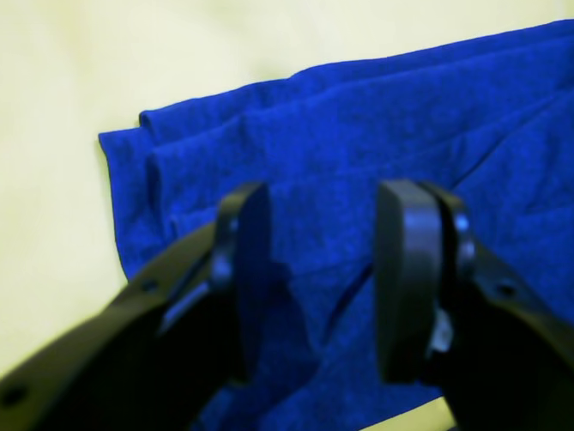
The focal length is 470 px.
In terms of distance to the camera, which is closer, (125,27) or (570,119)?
(125,27)

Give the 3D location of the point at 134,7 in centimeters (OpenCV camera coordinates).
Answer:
(-5.3, -7.3, 17.7)

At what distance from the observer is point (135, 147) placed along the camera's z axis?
170 millimetres

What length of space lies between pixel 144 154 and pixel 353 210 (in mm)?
84

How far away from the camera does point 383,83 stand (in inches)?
8.10

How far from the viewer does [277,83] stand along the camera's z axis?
0.19 meters

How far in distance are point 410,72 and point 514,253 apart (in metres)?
0.10

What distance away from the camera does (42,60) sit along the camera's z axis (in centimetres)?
16.7

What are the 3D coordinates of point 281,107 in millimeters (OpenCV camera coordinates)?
(-1, -42, 190)

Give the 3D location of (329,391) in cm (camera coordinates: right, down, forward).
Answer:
(1.7, 7.0, 18.2)

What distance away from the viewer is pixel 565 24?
25.2 centimetres

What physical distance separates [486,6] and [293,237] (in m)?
0.16

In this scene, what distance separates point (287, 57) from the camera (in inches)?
7.66

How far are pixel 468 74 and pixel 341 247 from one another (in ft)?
0.36

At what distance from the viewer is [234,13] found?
0.19 m

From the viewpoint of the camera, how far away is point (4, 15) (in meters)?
0.17

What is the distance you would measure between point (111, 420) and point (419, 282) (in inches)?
2.16

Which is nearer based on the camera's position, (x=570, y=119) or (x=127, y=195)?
(x=127, y=195)

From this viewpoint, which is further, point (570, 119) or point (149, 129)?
point (570, 119)

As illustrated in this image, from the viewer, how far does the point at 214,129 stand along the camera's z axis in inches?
7.11

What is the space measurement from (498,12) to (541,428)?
23.0 centimetres
